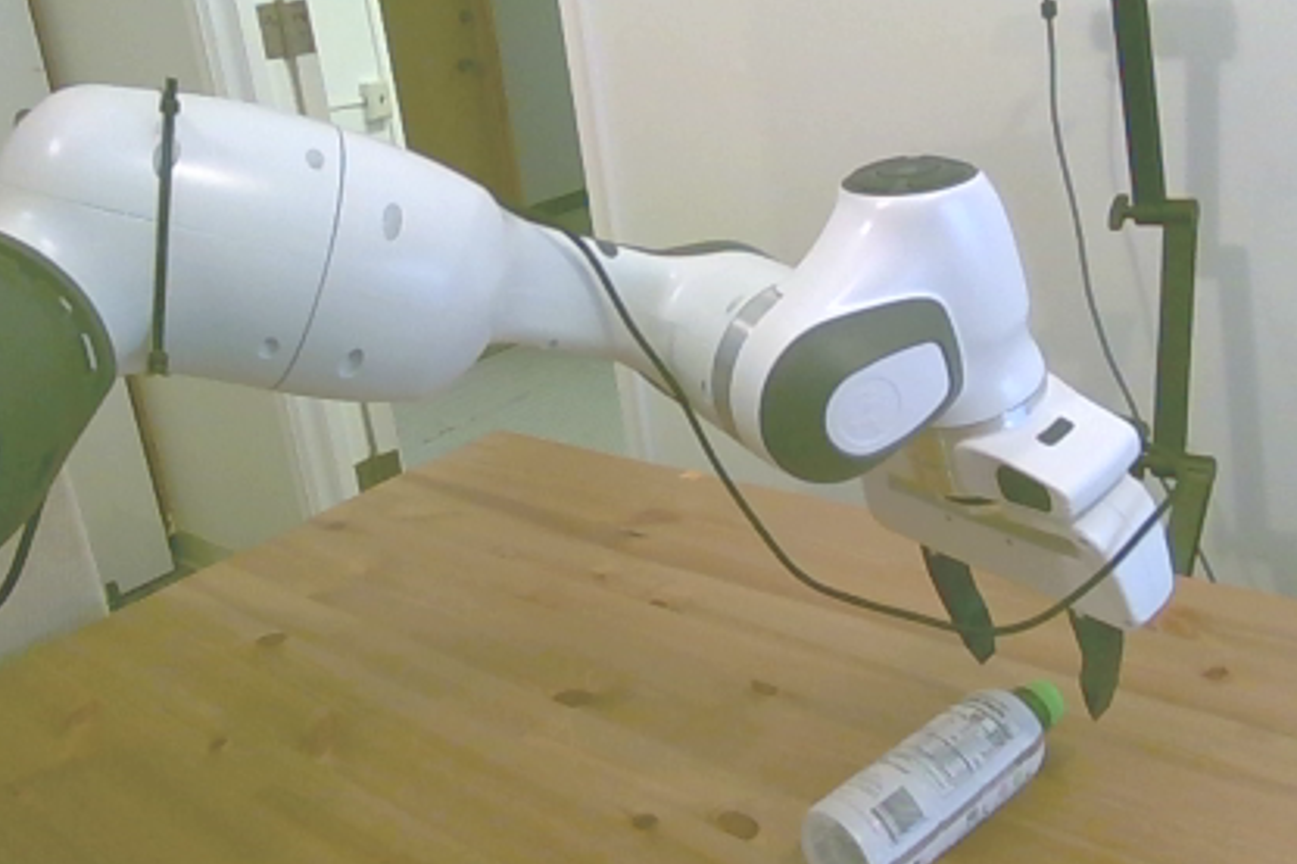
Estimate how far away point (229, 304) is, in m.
0.44
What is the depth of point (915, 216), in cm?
58.4
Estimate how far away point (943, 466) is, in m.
0.65
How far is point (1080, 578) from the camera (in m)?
0.64
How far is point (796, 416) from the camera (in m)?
0.56
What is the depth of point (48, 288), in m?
0.39
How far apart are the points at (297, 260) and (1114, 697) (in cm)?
53.0
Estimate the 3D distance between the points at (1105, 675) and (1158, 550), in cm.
11.0
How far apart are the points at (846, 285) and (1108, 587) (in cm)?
21.3
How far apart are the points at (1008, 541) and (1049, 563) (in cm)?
2.7
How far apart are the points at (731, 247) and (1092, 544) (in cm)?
24.2
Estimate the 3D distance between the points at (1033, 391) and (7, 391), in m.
0.47
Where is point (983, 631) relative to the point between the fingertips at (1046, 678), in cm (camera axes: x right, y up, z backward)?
-3.2, 2.2, -2.3
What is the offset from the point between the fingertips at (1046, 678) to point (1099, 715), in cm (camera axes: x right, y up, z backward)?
1.7, -0.7, 4.5
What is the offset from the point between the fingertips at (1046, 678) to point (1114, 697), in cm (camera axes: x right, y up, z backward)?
2.7, 0.2, 4.1
